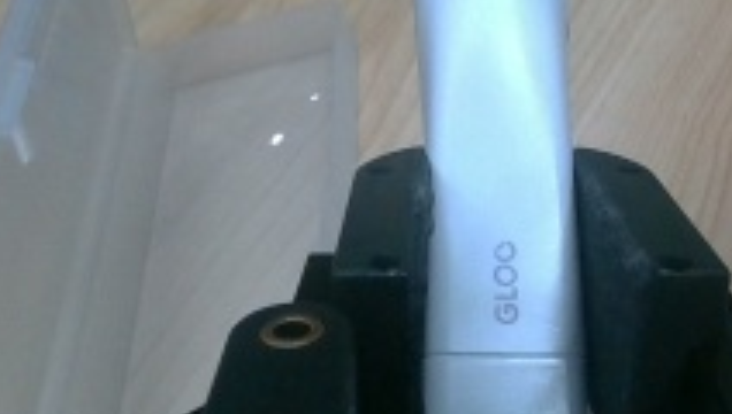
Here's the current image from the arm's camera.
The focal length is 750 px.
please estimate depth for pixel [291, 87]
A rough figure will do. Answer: Somewhere near 10 inches.
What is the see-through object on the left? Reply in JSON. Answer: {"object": "clear plastic container"}
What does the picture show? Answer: A silver tube marked GLOO sits between black gripper jaws above a wood-grain surface, with a clear plastic container on the left.
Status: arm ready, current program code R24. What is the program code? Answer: It is R24.
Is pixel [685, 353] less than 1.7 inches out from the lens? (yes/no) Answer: no
